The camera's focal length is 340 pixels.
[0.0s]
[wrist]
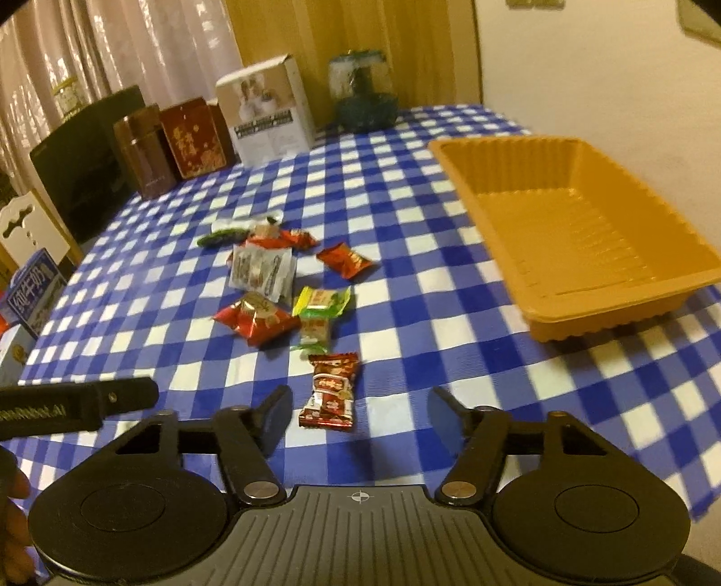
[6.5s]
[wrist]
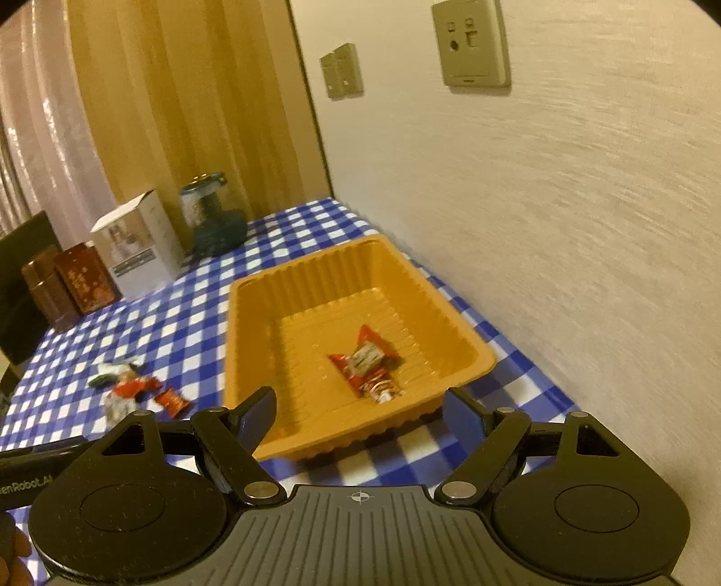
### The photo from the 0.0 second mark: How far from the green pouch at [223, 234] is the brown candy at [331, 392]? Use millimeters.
268 millimeters

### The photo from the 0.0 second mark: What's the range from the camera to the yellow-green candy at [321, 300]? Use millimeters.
269 millimeters

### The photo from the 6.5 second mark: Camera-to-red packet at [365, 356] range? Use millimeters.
318 millimeters

